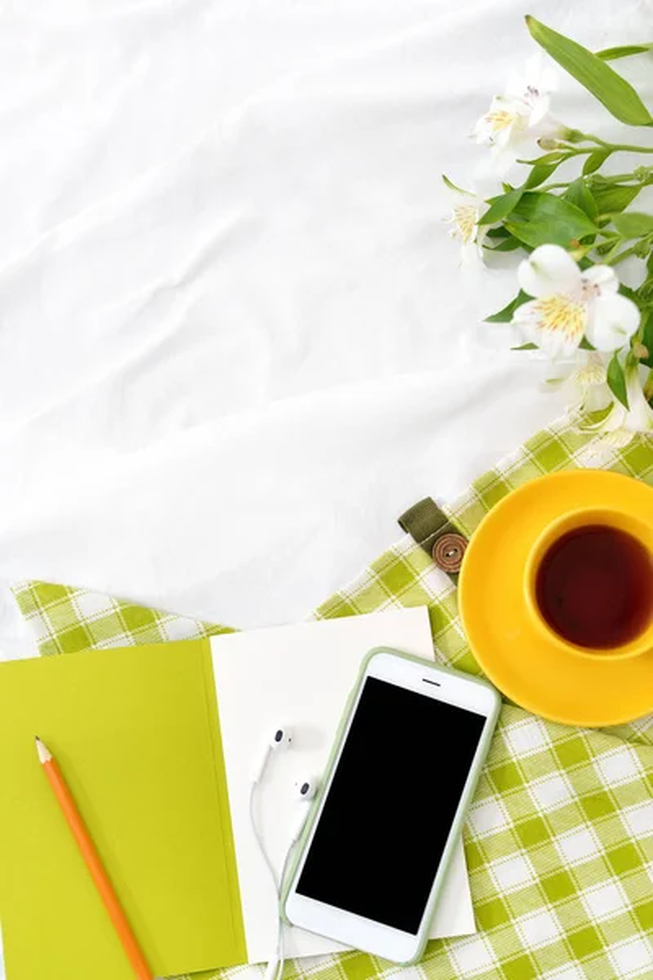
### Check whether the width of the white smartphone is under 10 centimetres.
yes

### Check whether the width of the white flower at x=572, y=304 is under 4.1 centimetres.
no

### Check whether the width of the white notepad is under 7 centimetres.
no

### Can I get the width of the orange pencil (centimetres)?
0.7

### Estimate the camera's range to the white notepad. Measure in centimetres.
83.6

